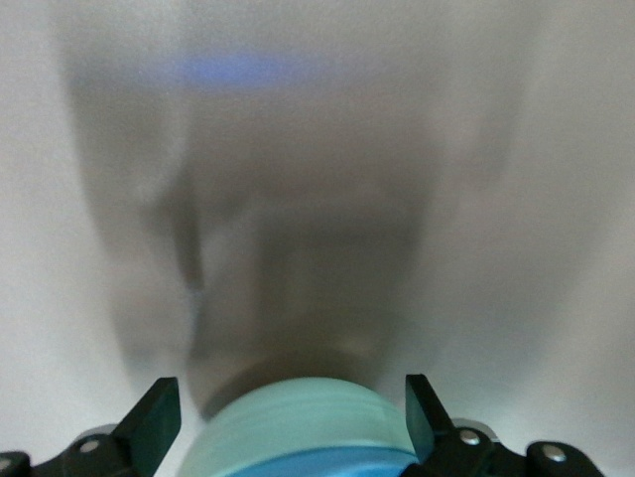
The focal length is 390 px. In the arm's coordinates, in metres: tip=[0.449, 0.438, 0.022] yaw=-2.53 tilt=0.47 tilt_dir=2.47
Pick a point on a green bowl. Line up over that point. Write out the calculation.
Green bowl: at (298, 422)
Spot straight below the gripper: (294, 380)
Error right in the picture ≈ -0.001 m
Error up in the picture ≈ -0.001 m
Picture right, in the arm's axes = (cos(yaw), sin(yaw)) = (cos(-2.53), sin(-2.53)) = (-0.819, -0.574)
Picture up, in the arm's axes = (-sin(yaw), cos(yaw)) = (0.574, -0.819)
Move = error right * picture right + error up * picture up = -0.001 * (-0.819, -0.574) + (-0.001) * (0.574, -0.819) = (0.000, 0.001) m
Goal = tip + move = (0.449, 0.438) + (0.000, 0.001) = (0.449, 0.439) m
Distance to move = sqrt(0.000^2 + 0.001^2) = 0.001 m
Already lined up (within 0.02 m)? 0.001 < 0.02, so yes
